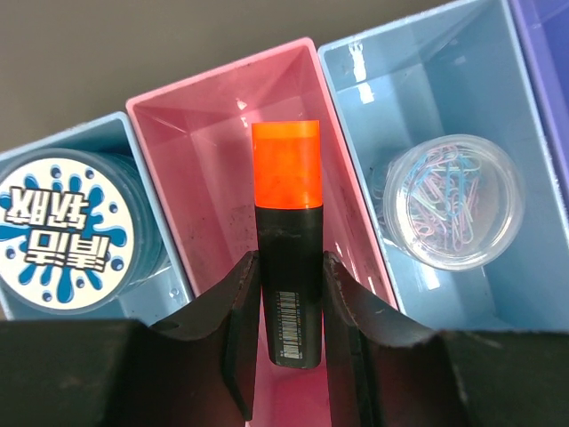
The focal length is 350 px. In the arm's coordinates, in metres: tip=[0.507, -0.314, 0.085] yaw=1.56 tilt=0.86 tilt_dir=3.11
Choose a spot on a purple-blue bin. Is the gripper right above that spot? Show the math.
Purple-blue bin: at (542, 20)
Where the gripper would land: (291, 258)
Error right in the image ~ 0.141 m
Error up in the image ~ 0.126 m
Image right, in the arm's axes = (cos(yaw), sin(yaw)) = (cos(1.56), sin(1.56)) = (0.011, 1.000)
Image up, in the arm's axes = (-sin(yaw), cos(yaw)) = (-1.000, 0.011)
Move = error right * image right + error up * image up = 0.141 * (0.011, 1.000) + 0.126 * (-1.000, 0.011) = (-0.124, 0.142) m
New position = tip + move = (0.507, -0.314) + (-0.124, 0.142) = (0.383, -0.172) m
Distance to move = sqrt((-0.124)**2 + 0.142**2) = 0.189 m
Lined up (within 0.02 m)? 0.189 >= 0.02, so no
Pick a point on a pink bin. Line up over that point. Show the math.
Pink bin: at (192, 122)
Where the gripper would land: (291, 258)
Error right in the image ~ -0.051 m
Error up in the image ~ 0.065 m
Image right, in the arm's axes = (cos(yaw), sin(yaw)) = (cos(1.56), sin(1.56)) = (0.011, 1.000)
Image up, in the arm's axes = (-sin(yaw), cos(yaw)) = (-1.000, 0.011)
Move = error right * image right + error up * image up = -0.051 * (0.011, 1.000) + 0.065 * (-1.000, 0.011) = (-0.066, -0.050) m
New position = tip + move = (0.507, -0.314) + (-0.066, -0.050) = (0.441, -0.364) m
Distance to move = sqrt((-0.066)**2 + (-0.050)**2) = 0.083 m
Already lined up (within 0.02 m)? 0.083 >= 0.02, so no
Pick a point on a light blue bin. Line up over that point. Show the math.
Light blue bin: at (436, 73)
Where the gripper would land: (291, 258)
Error right in the image ~ 0.078 m
Error up in the image ~ 0.094 m
Image right, in the arm's axes = (cos(yaw), sin(yaw)) = (cos(1.56), sin(1.56)) = (0.011, 1.000)
Image up, in the arm's axes = (-sin(yaw), cos(yaw)) = (-1.000, 0.011)
Move = error right * image right + error up * image up = 0.078 * (0.011, 1.000) + 0.094 * (-1.000, 0.011) = (-0.093, 0.079) m
New position = tip + move = (0.507, -0.314) + (-0.093, 0.079) = (0.414, -0.235) m
Distance to move = sqrt((-0.093)**2 + 0.079**2) = 0.122 m
Already lined up (within 0.02 m)? 0.122 >= 0.02, so no
